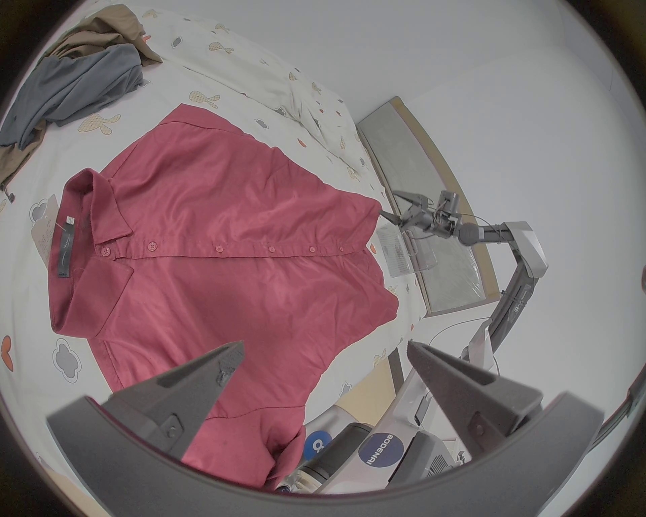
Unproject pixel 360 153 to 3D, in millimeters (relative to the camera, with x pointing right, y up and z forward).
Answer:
(173, 485, 716)

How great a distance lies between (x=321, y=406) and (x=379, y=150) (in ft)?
4.57

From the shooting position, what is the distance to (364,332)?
38.8 centimetres

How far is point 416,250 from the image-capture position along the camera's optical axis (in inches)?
22.44

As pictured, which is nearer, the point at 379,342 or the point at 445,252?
the point at 379,342

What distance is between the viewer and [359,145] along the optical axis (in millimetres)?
742

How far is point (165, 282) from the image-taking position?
6.21 inches

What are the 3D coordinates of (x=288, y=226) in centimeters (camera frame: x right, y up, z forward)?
(-6.5, 6.3, 32.4)

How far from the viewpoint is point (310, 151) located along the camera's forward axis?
512 millimetres

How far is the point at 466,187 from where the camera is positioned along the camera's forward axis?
0.81m

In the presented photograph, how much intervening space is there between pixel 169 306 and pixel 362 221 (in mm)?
472

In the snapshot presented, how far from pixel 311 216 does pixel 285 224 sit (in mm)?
71

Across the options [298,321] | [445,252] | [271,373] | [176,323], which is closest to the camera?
[176,323]

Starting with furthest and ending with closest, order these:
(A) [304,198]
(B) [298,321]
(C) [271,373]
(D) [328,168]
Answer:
(D) [328,168] > (A) [304,198] > (B) [298,321] > (C) [271,373]

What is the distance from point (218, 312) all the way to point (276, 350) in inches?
3.91

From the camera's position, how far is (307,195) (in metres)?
0.39

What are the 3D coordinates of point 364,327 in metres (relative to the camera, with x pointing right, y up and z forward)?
(0.098, -0.162, 0.393)

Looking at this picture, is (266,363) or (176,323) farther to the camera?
(266,363)

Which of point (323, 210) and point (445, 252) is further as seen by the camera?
point (445, 252)

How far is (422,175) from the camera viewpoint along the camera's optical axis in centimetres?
89.8

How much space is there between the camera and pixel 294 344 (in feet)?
0.84

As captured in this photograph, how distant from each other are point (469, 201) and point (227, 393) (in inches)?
49.58

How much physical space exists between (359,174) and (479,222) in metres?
0.74
